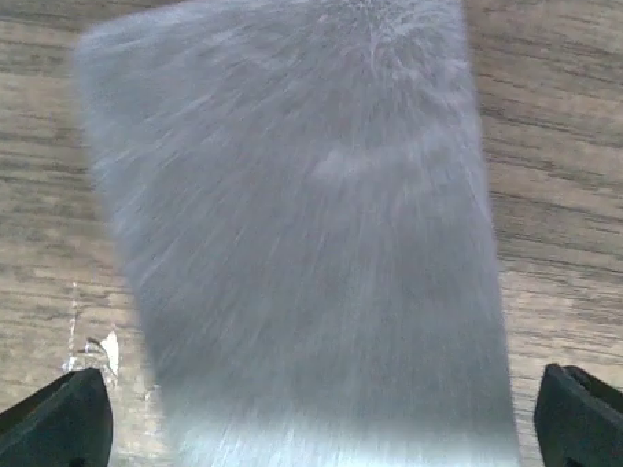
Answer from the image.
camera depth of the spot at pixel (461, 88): 12 centimeters
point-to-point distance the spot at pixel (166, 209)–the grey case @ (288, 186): 3 centimeters
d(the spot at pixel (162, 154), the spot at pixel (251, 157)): 2 centimeters
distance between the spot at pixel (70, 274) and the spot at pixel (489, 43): 12 centimeters
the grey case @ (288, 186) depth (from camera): 12 centimeters
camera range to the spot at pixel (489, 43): 12 centimeters
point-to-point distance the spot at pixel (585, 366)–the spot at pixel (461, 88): 8 centimeters
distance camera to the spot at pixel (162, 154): 13 centimeters
